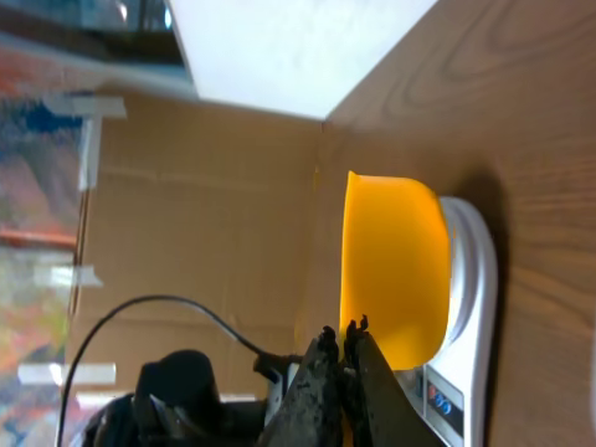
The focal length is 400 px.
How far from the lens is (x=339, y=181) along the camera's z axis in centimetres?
89.4

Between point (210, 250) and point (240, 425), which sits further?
point (210, 250)

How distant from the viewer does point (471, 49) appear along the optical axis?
0.405 meters

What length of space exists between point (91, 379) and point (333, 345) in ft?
3.994

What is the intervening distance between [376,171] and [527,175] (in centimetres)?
36.0

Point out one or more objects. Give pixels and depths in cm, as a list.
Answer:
- scale (472,309): 31.6 cm
- bowl (396,286): 10.9 cm

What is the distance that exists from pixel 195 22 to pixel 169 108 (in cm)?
45.4

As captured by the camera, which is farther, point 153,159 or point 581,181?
point 153,159

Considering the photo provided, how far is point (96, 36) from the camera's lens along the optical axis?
1.074 m

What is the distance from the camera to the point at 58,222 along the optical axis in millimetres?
1092

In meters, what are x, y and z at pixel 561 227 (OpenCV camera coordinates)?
(0.182, 0.003, 0.263)

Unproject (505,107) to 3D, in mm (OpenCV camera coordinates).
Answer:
(183, -102, 338)

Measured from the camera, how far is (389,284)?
0.108m

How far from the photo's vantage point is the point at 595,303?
23.1 centimetres

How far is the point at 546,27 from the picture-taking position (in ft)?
0.977

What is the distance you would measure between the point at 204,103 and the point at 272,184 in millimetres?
288

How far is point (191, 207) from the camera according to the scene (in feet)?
3.703

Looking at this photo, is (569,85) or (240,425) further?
(240,425)
